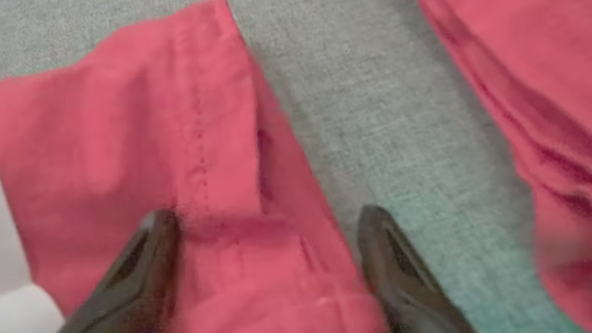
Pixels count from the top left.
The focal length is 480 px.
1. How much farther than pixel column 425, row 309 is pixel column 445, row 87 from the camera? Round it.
Pixel column 445, row 87 sits 4 cm further back.
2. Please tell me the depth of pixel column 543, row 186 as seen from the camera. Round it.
Close to 8 cm.
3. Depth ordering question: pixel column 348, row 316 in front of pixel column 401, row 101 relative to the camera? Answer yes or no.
Yes.
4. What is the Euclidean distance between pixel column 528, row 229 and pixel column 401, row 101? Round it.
4 cm or so.
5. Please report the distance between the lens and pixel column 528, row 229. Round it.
About 9 cm from the camera.
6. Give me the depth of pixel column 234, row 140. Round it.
Roughly 10 cm.
